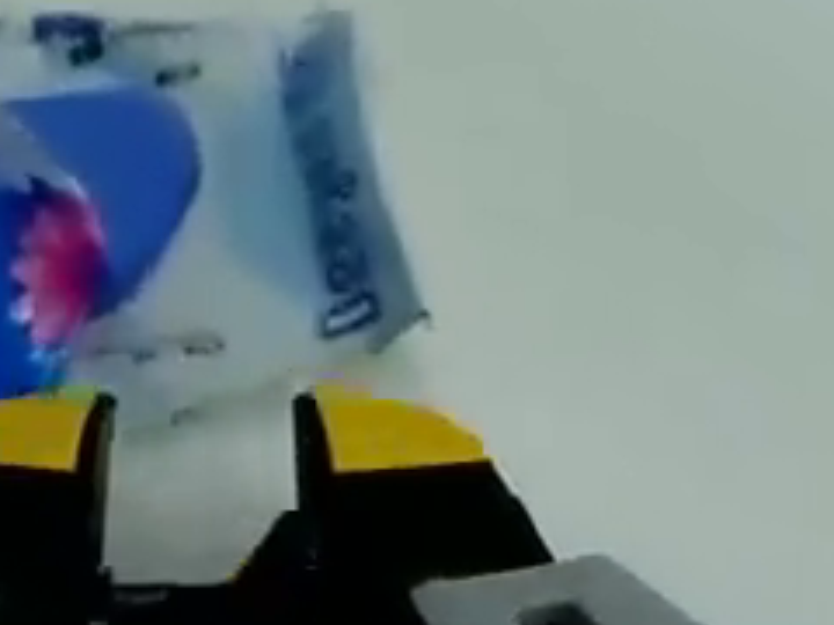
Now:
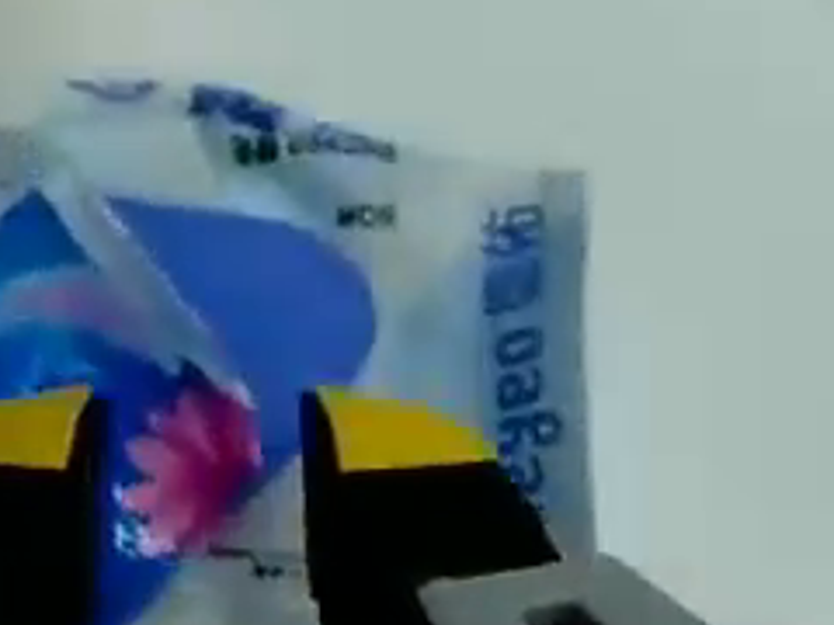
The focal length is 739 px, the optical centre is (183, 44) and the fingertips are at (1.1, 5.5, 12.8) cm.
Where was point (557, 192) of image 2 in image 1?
[329, 22]
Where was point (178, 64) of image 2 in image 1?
[24, 9]
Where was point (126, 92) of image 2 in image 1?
out of view
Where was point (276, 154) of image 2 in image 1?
[101, 49]
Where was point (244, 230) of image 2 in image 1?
[85, 103]
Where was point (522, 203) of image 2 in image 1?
[306, 41]
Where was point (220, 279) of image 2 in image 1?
[70, 140]
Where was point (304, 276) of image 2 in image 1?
[136, 124]
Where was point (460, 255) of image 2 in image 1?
[259, 85]
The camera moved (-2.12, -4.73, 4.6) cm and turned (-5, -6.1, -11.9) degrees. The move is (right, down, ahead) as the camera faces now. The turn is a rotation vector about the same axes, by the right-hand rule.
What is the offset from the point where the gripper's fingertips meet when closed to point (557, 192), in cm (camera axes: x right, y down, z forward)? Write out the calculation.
Same point in image 1: (329, 22)
Lens distortion: too large to triangulate
Estimated depth: about 15.2 cm
Right of the camera: about 8.6 cm
Down from the camera: about 3.4 cm
Offset = (right, down, depth) - fingertips = (8.6, 3.4, 15.2) - (1.1, 5.5, 12.8) = (7.5, -2.1, 2.4) cm
Would closing now pinch that exact spot? no
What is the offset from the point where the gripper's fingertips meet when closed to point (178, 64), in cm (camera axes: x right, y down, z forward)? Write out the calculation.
Same point in image 1: (24, 9)
Lens distortion: small
Corrected for the turn = (24, 9) rotated by (5, 6.1, 11.9) degrees = (120, -78)
Shift in y = -78 - 64 = -142 px
Pixels from centre = -78 - 44 = -122 px
Depth = (focal length * move down - pixels from centre * move ahead) / shift = (739 * (-4.73) - (-122) * 4.6) / (-142) = (-3495.47 - (-561.2)) / (-142) = -2934.27 / (-142) = 20.7 cm
Right of the camera = (x - centre x) * depth / focal length = (178 - 183) * 20.7 / 739 = -0.1 cm
Down from the camera = (y - centre y) * depth / focal length = (64 - 44) * 20.7 / 739 = 0.6 cm
Offset = (right, down, depth) - fingertips = (-0.1, 0.6, 20.7) - (1.1, 5.5, 12.8) = (-1.2, -4.9, 7.9) cm
Would closing now pinch that exact spot? no
